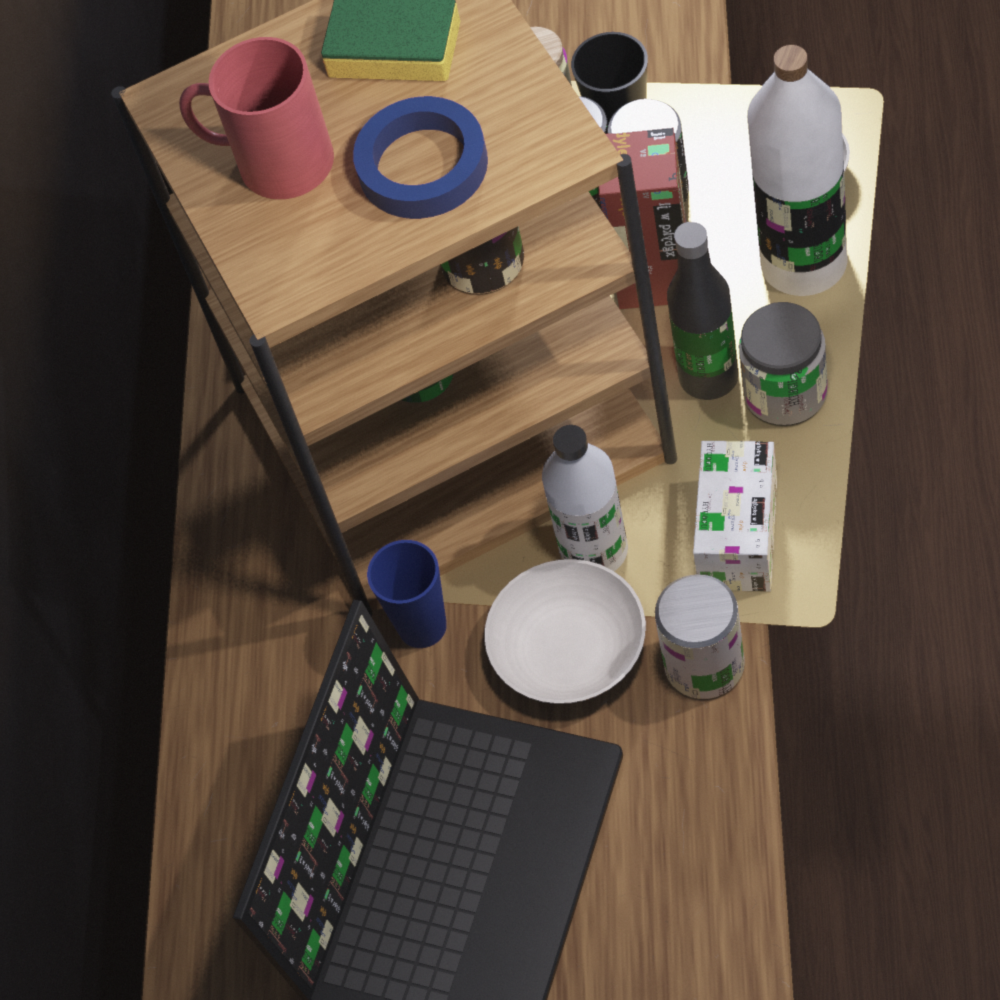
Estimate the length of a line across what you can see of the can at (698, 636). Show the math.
Actual span ~ 7.3 cm
Edge pixels: (660, 644), (740, 629)
Span in pixels = sqrt((740 - 660)**2 + (644 - 629)**2) = 81 px
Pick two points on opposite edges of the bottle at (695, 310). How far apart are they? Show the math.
Actual span ~ 5.8 cm
Edge pixels: (669, 314), (731, 307)
Span in pixels = sqrt((731 - 669)**2 + (314 - 307)**2) = 62 px
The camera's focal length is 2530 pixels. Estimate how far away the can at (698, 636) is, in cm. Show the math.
Distance = focal length * actual span / span in pixels = 2530 * 7.3 / 81 = 228.0 cm
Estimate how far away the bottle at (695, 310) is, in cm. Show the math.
Distance = focal length * actual span / span in pixels = 2530 * 5.8 / 62 = 236.7 cm
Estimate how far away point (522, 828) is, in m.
2.27
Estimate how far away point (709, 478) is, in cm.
235.6
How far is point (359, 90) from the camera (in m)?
2.14
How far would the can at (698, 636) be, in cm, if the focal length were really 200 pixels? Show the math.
Distance = focal length * actual span / span in pixels = 200 * 7.3 / 81 = 18.0 cm
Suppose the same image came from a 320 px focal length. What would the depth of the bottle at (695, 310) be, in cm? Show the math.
Distance = focal length * actual span / span in pixels = 320 * 5.8 / 62 = 29.9 cm
